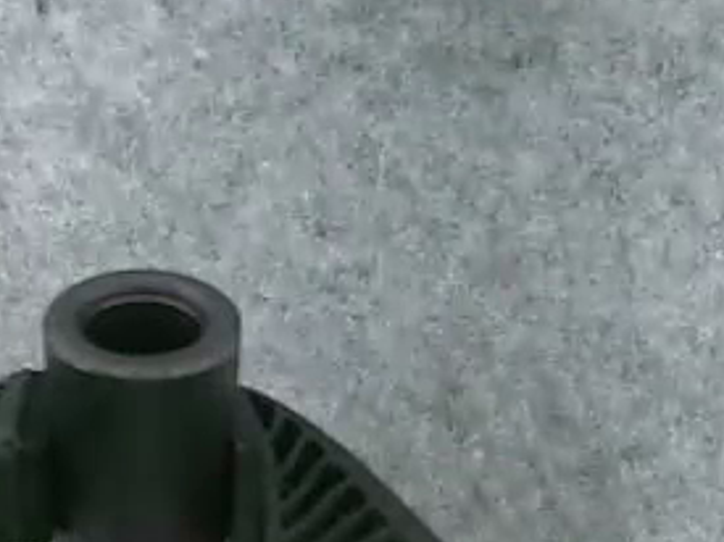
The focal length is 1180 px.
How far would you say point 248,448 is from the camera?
0.12 metres

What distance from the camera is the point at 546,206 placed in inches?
10.60

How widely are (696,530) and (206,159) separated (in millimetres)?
133

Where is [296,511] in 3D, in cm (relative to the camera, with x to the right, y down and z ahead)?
(-0.6, 2.3, 11.5)

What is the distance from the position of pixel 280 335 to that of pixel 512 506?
0.204 feet

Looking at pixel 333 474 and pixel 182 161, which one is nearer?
pixel 333 474

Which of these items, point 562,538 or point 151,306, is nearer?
point 151,306

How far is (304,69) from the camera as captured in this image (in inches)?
10.51

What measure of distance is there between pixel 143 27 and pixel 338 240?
6.6cm

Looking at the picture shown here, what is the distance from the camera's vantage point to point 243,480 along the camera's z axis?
125 millimetres

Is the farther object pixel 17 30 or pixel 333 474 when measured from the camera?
pixel 17 30

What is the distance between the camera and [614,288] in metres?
0.27

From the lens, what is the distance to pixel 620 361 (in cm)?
26.9

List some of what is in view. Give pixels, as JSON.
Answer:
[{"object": "black sleeve", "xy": [140, 353]}]

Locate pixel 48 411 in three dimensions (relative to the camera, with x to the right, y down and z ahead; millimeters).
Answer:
(-33, 15, 121)

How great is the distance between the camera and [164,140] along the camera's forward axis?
265mm

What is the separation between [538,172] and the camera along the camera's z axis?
10.60 inches

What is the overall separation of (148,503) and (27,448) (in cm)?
1.4
